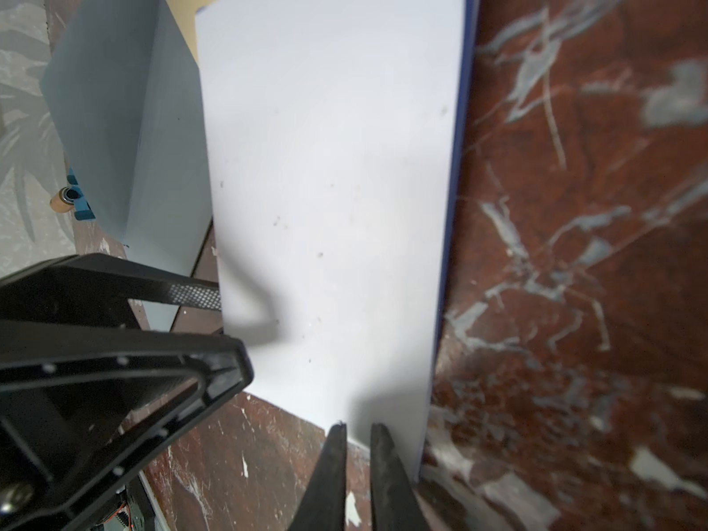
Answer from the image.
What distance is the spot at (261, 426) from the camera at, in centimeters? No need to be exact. It's about 15 centimeters away.
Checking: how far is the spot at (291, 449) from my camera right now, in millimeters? About 132 millimeters.
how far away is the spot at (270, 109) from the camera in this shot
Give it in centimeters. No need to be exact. About 9 centimeters.
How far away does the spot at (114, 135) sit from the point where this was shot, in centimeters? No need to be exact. 21 centimeters, roughly.
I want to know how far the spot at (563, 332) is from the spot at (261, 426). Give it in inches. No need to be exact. Just about 5 inches.
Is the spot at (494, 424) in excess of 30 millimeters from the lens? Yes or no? yes
